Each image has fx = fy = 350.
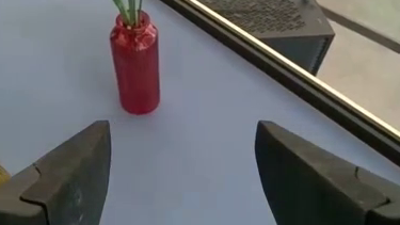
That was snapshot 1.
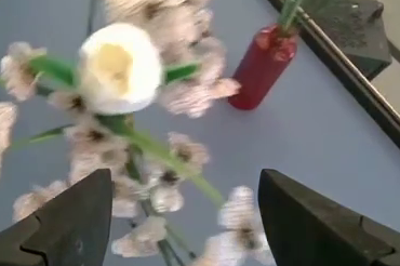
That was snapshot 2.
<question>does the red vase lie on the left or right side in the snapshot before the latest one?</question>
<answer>left</answer>
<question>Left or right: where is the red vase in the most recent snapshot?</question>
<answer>right</answer>
